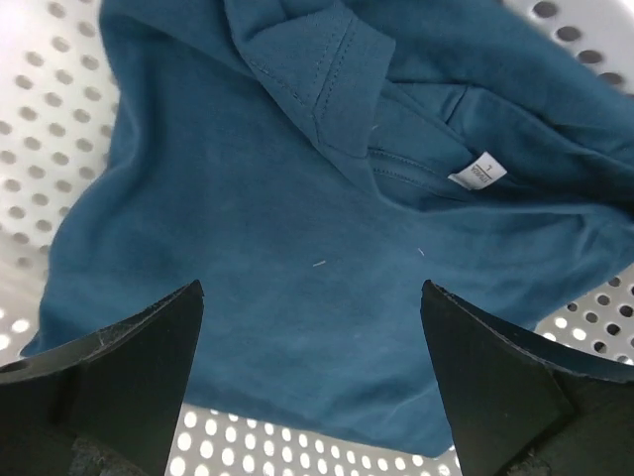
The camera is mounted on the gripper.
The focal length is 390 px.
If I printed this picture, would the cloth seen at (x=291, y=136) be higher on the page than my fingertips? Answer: yes
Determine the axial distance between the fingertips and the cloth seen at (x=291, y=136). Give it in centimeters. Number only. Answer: 7.6
